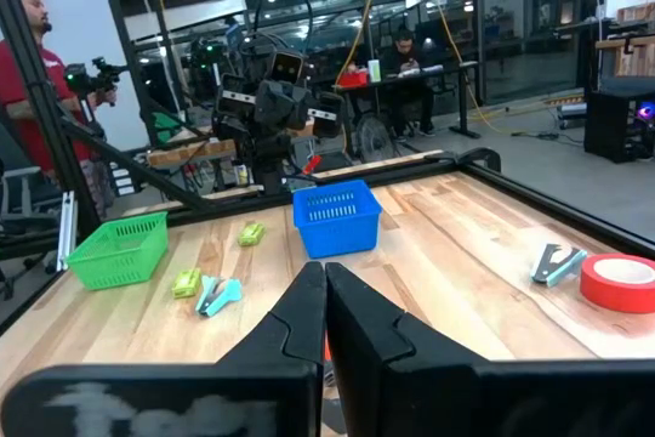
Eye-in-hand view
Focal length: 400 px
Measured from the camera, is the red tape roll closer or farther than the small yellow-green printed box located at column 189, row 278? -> closer
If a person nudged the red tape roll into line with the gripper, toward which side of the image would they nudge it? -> left
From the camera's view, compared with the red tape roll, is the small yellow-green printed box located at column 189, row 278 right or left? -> left
